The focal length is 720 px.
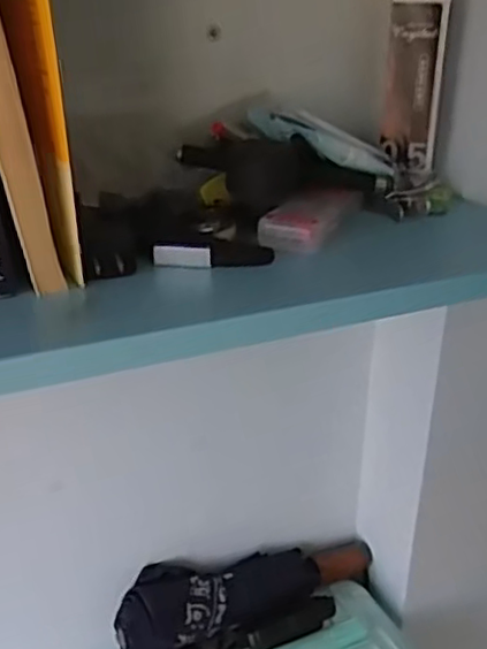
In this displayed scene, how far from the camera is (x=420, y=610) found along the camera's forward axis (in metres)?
1.08

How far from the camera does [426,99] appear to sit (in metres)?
0.59

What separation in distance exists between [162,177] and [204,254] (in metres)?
0.10

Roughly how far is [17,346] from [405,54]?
377 millimetres

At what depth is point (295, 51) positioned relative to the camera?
2.061ft

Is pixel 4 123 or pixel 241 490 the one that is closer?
pixel 4 123

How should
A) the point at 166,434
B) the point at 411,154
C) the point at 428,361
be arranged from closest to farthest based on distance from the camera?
the point at 411,154 → the point at 428,361 → the point at 166,434

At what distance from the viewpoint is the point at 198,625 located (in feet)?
2.33

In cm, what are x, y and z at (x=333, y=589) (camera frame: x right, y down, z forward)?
(10.2, 30.0, 80.4)

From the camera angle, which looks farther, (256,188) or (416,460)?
(416,460)

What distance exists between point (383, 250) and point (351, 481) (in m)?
0.33

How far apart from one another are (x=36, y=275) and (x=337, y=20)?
0.37 meters

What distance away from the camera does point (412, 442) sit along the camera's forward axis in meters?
0.75

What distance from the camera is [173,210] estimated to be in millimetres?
488

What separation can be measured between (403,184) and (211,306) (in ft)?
0.77

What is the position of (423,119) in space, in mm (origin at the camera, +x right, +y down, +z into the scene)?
(146, -167, 592)

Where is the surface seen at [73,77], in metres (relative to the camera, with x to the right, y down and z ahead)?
(-0.124, -0.180, 0.539)

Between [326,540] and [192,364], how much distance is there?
27.2 cm

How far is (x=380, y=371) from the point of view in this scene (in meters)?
0.77

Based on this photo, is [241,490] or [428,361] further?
[241,490]

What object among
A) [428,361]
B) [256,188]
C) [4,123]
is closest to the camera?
[4,123]

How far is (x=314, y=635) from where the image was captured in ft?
2.45

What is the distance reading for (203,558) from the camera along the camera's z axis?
2.608 feet
